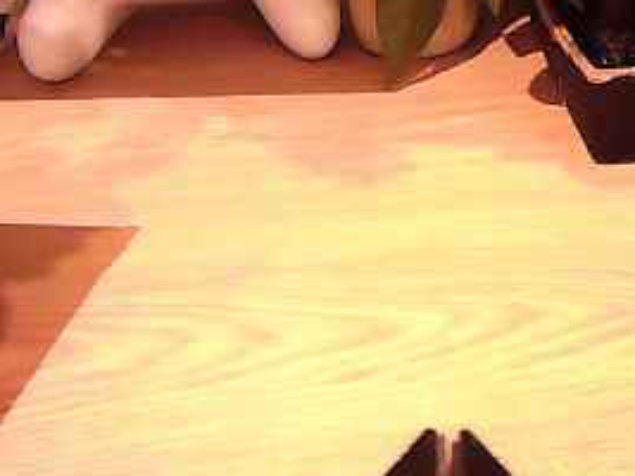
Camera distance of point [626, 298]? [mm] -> 360 millimeters
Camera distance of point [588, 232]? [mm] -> 396 millimeters
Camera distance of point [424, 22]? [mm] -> 502 millimeters
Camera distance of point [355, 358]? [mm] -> 351 millimeters
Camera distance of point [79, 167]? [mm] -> 484 millimeters
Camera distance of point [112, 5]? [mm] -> 565 millimeters
